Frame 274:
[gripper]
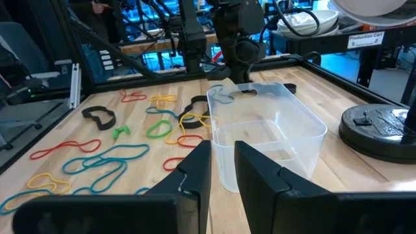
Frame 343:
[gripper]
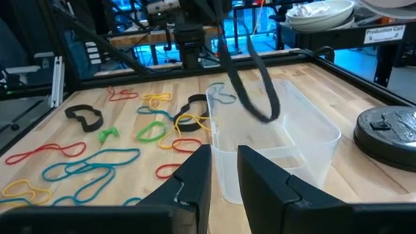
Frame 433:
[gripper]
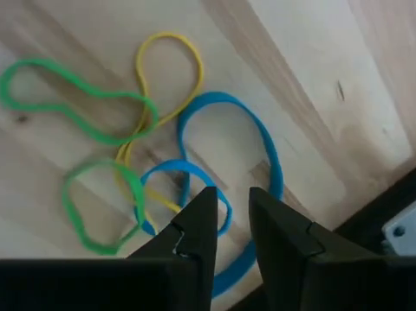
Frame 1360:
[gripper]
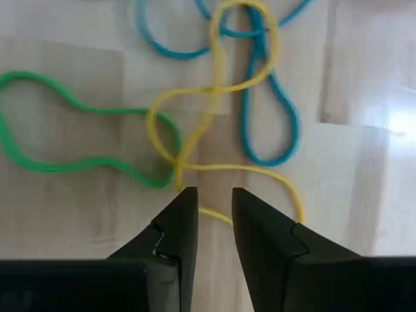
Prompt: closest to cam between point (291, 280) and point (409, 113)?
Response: point (291, 280)

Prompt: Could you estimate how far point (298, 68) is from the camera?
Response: approx. 12.6 centimetres

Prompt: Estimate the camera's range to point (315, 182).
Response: approx. 13.5 centimetres

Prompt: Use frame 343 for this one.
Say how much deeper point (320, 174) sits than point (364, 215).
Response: approx. 22.4 centimetres

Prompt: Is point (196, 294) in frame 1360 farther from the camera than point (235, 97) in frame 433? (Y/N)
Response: N

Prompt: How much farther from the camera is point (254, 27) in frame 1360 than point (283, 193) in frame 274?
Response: 5.7 centimetres

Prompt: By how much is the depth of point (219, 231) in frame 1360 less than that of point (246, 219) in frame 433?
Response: 6.6 centimetres

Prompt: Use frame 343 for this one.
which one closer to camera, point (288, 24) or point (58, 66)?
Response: point (58, 66)

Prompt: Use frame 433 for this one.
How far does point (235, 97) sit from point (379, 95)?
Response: approx. 9.2 centimetres

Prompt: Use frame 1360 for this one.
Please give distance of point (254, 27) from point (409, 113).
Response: approx. 9.4 centimetres

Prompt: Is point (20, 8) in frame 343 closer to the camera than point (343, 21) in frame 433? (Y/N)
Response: N

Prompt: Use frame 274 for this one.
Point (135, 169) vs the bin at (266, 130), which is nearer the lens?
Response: point (135, 169)

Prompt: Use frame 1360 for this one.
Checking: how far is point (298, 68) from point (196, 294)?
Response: approx. 10.9 centimetres

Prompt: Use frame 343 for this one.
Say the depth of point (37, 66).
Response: approx. 196.9 centimetres

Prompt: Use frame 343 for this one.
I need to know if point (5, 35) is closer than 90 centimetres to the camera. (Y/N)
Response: N

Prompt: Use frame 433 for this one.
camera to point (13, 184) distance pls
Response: approx. 15.0 centimetres

